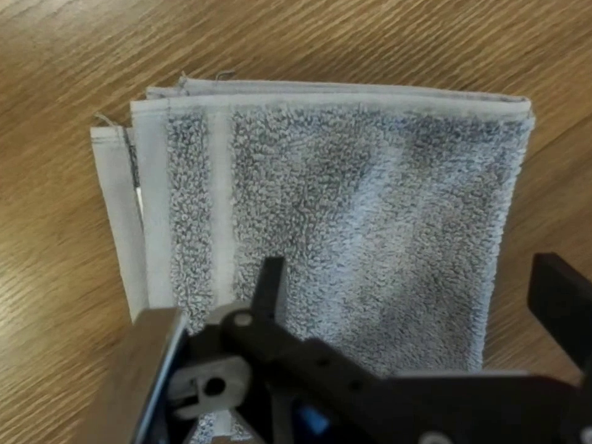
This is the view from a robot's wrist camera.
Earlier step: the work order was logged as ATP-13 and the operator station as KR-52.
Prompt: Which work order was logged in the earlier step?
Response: ATP-13

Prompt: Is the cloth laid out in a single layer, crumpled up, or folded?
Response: Folded

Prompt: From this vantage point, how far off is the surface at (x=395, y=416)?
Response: The depth is 2.8 inches.

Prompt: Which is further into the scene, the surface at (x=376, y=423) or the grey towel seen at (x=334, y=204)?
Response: My answer is the grey towel seen at (x=334, y=204).

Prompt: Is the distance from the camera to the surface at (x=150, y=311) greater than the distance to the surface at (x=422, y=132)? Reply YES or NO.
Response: NO

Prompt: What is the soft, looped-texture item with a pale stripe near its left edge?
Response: A towel

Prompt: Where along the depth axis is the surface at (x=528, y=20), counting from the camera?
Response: Around 7.9 inches.

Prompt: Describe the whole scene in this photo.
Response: A grey terry towel lies folded on a brown wood-grain surface, with smooth bands along its left side and a few loose threads at its upper left. Dark parts of a gripper reach in over it from the bottom and right of the view.

